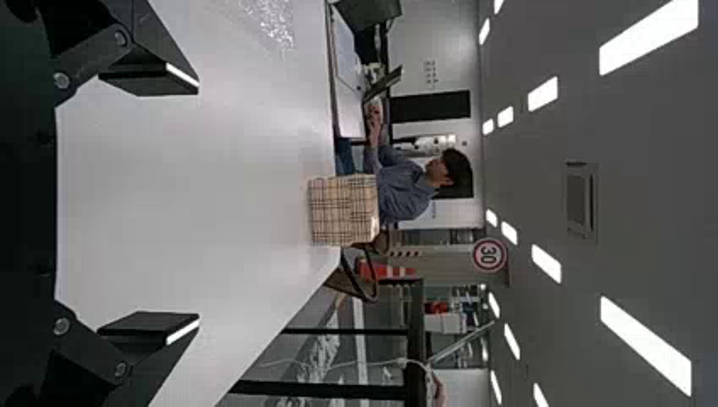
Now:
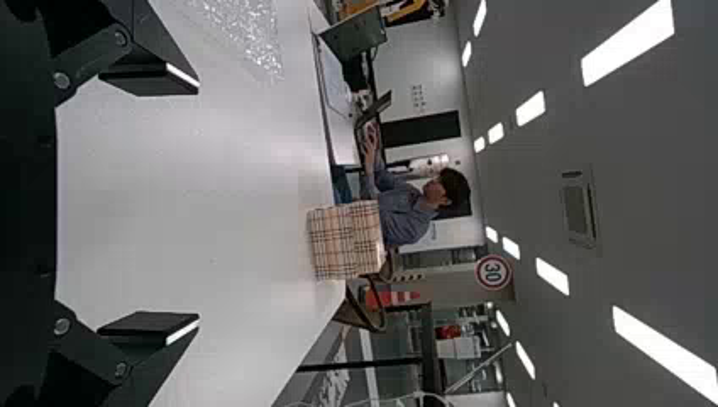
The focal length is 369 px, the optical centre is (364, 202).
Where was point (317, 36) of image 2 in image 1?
[331, 5]
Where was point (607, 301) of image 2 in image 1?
[597, 292]
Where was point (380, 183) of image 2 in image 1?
[383, 159]
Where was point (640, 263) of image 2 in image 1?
[633, 257]
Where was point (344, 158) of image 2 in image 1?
[350, 130]
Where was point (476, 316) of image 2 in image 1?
[469, 296]
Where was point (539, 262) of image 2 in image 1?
[535, 248]
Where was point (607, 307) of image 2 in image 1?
[595, 298]
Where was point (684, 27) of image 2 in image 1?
[710, 21]
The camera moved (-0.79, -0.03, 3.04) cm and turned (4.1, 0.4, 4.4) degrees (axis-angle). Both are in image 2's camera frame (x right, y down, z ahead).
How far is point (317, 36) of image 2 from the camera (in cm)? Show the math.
Match in image 1: (331, 5)
Lens distortion: small
Corrected for the turn = (331, 5) rotated by (-4.1, -0.4, -4.4) degrees = (316, 41)
Shift in y = 41 - 36 = 5 px, too small to triangulate
Depth ≈ 123.1 cm
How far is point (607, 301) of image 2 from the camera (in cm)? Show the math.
Match in image 1: (597, 292)
Lens distortion: small
Corrected for the turn = (597, 292) rotated by (-4.1, -0.4, -4.4) degrees = (605, 302)
Shift in x = 605 - 607 = -2 px, too small to triangulate
Depth ≈ 358.5 cm
